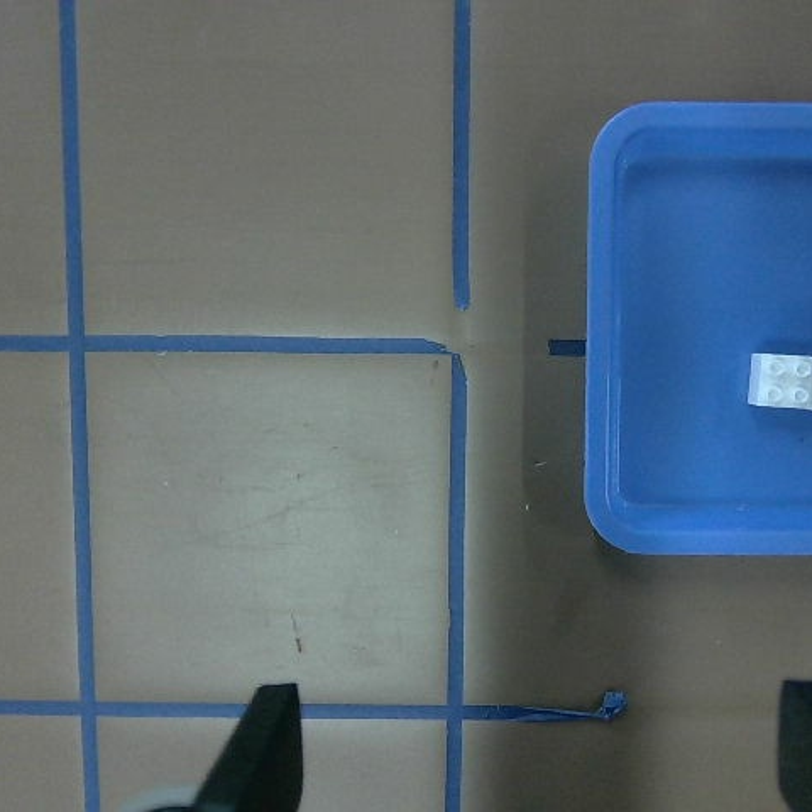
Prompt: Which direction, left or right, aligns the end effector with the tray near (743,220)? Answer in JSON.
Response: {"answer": "right"}

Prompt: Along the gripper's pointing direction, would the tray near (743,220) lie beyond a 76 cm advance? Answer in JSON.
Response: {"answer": false}

